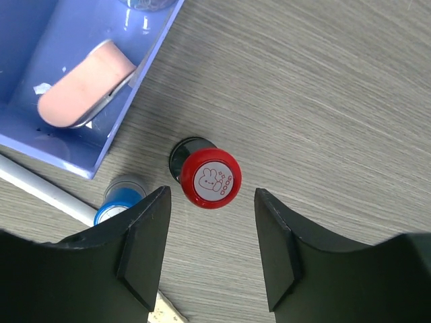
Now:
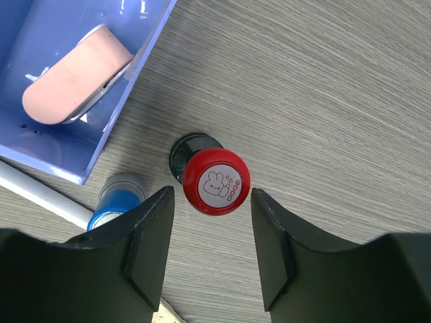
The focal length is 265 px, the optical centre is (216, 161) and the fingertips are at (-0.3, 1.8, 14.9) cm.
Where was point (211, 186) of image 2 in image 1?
[206, 181]
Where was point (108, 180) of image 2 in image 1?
[112, 181]
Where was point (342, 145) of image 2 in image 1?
[331, 148]
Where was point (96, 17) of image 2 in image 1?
[103, 33]
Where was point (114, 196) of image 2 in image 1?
[118, 193]
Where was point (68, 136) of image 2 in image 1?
[76, 139]
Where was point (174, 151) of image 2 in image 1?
[173, 153]
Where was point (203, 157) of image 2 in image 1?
[198, 155]
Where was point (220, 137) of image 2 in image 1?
[216, 141]
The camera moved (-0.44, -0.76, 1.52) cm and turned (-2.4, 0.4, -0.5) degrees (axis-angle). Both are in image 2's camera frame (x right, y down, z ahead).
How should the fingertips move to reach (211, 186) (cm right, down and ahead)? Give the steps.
In image 1: (206, 181)
Lens distortion: small
With the camera's turn undone = (206, 181) rotated by (2.4, -0.4, 0.5) degrees = (204, 170)
Parallax in y = 170 − 186 = -16 px
Pixels from centre = 170 − 161 = 9 px
Depth = (focal length × move down − pixels from centre × move ahead) / parallax = (265 × (-0.76) − 9 × 1.52) / (-16) = (-201.4 − 13.68) / (-16) = -215.08 / (-16) = 13.4 cm
Right of the camera = (x − centre x) × depth / focal length = (211 − 216) × 13.4 / 265 = -0.3 cm
Down from the camera = (y − centre y) × depth / focal length = (186 − 161) × 13.4 / 265 = 1.3 cm
Offset = (right, down, depth) − fingertips = (-0.3, 1.3, 13.4) − (-0.3, 1.8, 14.9) = (0.0, -0.5, -1.5) cm
Between the fingers? maybe
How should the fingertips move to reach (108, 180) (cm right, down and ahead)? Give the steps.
In image 1: (112, 181)
Lens distortion: small
With the camera's turn undone = (112, 181) rotated by (2.4, -0.4, 0.5) degrees = (110, 169)
Parallax in y = 169 − 180 = -11 px
Pixels from centre = 169 − 161 = 8 px
Depth = (focal length × move down − pixels from centre × move ahead) / parallax = (265 × (-0.76) − 8 × 1.52) / (-11) = (-201.4 − 12.16) / (-11) = -213.56 / (-11) = 19.4 cm
Right of the camera = (x − centre x) × depth / focal length = (108 − 216) × 19.4 / 265 = -7.9 cm
Down from the camera = (y − centre y) × depth / focal length = (180 − 161) × 19.4 / 265 = 1.4 cm
Offset = (right, down, depth) − fingertips = (-7.9, 1.4, 19.4) − (-0.3, 1.8, 14.9) = (-7.6, -0.4, 4.5) cm
Between the fingers? no
